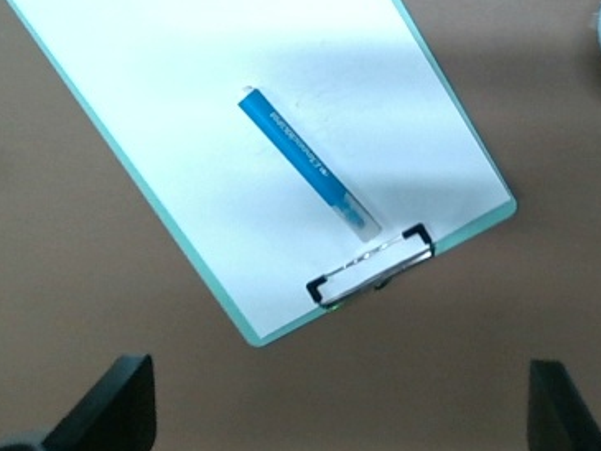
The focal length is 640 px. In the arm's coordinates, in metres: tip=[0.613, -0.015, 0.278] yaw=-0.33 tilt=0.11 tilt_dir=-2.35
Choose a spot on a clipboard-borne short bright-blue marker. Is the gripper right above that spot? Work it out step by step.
Clipboard-borne short bright-blue marker: at (307, 162)
Going straight down, the gripper lands at: (387, 147)
Error right in the image ~ -0.054 m
Error up in the image ~ -0.007 m
Image right, in the arm's axes = (cos(yaw), sin(yaw)) = (cos(-0.33), sin(-0.33)) = (0.946, -0.324)
Image up, in the arm's axes = (-sin(yaw), cos(yaw)) = (0.324, 0.946)
Move = error right * image right + error up * image up = -0.054 * (0.946, -0.324) + (-0.007) * (0.324, 0.946) = (-0.053, 0.011) m
New position = tip + move = (0.613, -0.015) + (-0.053, 0.011) = (0.560, -0.004) m
Distance to move = sqrt((-0.053)**2 + 0.011**2) = 0.054 m
Lined up (within 0.02 m)? 0.054 >= 0.02, so no
